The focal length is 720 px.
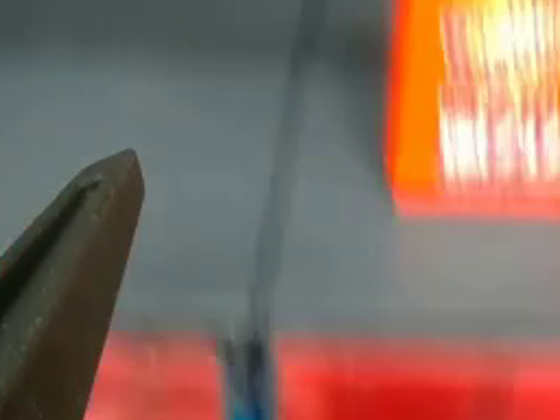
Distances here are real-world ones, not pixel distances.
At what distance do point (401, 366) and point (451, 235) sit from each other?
5.5 centimetres

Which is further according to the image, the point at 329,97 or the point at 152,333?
the point at 329,97

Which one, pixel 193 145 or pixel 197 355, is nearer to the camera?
pixel 197 355

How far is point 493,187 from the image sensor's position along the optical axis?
0.849 ft

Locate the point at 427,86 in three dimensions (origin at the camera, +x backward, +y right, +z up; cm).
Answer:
(-23.0, 4.9, 4.1)

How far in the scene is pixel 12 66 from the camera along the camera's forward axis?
343mm

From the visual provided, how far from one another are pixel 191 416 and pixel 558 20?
0.593ft

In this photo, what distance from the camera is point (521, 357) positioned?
0.745 ft

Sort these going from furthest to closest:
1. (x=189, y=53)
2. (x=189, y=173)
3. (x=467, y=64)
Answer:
(x=189, y=53) > (x=189, y=173) > (x=467, y=64)

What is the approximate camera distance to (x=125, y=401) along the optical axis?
0.259 metres

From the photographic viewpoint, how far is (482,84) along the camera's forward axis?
0.743ft

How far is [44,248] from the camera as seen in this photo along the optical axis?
0.100 metres

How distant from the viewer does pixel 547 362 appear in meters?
0.226

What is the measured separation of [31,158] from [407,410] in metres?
0.179

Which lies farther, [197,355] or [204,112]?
[204,112]

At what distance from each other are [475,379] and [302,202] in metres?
0.093

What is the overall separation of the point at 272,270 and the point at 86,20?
0.180 meters

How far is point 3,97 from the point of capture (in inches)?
12.96

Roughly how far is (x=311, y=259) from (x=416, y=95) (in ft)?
0.228

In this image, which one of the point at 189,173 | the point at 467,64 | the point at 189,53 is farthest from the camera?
the point at 189,53

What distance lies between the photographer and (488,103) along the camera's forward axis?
0.232 m

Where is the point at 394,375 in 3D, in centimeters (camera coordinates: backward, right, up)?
(-23.3, 3.8, -5.4)

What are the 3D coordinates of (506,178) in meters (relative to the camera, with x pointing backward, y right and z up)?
(-0.255, 0.084, 0.012)
